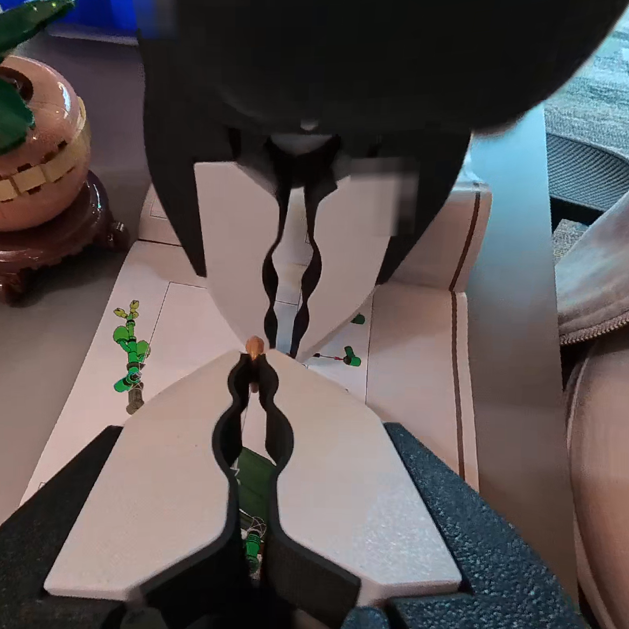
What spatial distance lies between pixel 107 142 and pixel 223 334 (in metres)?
0.17

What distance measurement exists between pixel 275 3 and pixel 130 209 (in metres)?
0.23

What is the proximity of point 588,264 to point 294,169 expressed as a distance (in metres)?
0.19

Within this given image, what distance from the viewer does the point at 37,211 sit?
178mm

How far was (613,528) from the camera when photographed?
0.19 metres

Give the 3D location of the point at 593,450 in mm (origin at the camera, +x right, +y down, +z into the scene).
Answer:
(125, 65, 211)

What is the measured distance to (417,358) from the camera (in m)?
0.21

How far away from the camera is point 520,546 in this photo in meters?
0.07

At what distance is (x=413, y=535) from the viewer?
0.226ft

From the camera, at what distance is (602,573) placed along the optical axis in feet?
0.62

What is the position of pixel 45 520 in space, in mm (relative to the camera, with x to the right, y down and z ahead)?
(-46, 35, 64)

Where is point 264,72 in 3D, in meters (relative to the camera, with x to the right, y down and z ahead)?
(-0.006, -0.025, 0.050)

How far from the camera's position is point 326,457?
3.30 inches

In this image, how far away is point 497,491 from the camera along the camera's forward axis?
17.9 cm

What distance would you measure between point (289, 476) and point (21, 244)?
18.0cm

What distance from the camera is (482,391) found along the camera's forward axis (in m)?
0.21
